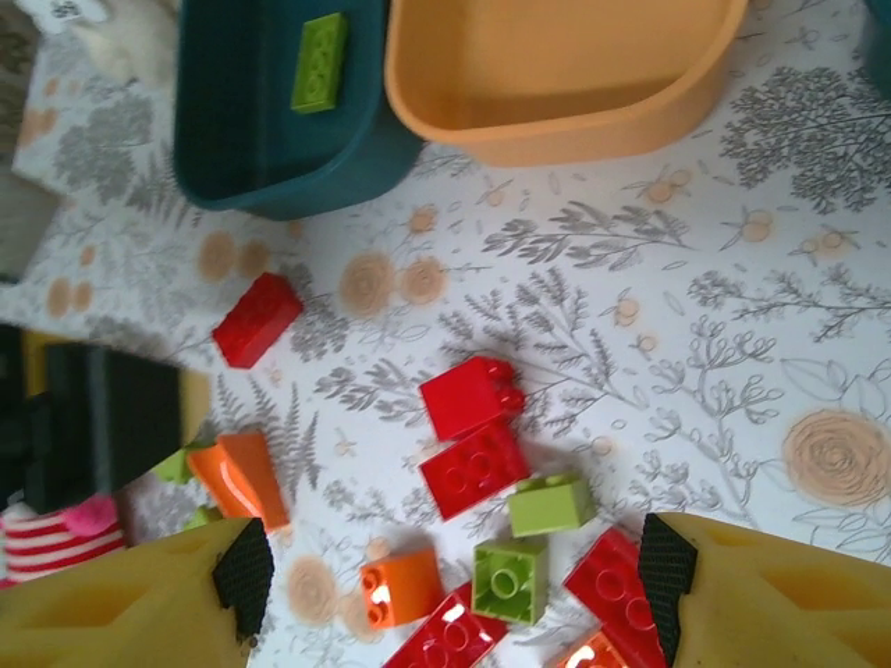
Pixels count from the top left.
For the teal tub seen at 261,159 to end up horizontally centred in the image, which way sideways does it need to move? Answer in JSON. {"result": "right"}
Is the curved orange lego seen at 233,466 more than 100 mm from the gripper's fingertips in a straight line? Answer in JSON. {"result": true}
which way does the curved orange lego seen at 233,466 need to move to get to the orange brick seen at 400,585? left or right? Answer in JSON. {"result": "right"}
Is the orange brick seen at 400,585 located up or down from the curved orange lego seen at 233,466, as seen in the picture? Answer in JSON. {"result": "down"}
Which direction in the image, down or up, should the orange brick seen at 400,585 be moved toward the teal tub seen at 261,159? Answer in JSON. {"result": "up"}
